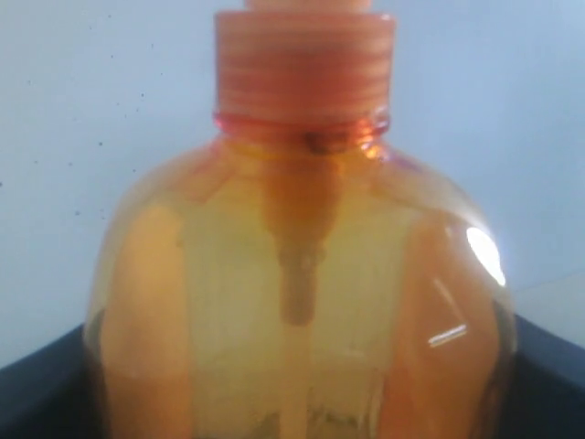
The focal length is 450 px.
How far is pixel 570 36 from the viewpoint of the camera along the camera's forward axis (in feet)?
2.196

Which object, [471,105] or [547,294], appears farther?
[547,294]

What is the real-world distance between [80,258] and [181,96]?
19.8cm

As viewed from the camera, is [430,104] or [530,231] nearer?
[430,104]

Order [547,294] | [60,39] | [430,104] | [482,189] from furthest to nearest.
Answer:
[547,294], [482,189], [430,104], [60,39]

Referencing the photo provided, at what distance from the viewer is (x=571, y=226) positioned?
34.36 inches

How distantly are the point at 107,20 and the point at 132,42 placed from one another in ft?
0.090

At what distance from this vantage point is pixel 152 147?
1.541 ft

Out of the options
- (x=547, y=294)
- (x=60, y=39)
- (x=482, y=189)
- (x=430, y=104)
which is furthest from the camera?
(x=547, y=294)

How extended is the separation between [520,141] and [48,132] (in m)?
0.658

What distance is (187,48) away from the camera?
452mm

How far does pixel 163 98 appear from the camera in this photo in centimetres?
45.8

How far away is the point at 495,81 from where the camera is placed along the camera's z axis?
2.117 feet

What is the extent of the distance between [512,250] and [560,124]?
0.747ft

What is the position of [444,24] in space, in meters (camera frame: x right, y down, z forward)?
(0.193, -0.220, 0.570)

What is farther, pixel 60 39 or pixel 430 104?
pixel 430 104

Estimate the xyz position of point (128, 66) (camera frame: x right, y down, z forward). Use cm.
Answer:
(-15.5, -12.7, 43.4)

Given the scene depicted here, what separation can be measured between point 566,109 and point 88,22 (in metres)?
0.707

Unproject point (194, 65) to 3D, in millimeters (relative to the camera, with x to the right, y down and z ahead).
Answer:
(-98, -136, 460)

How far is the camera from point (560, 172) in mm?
794

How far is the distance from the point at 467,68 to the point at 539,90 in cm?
16.0

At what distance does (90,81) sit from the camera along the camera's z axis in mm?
425

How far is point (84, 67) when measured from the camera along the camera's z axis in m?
0.418
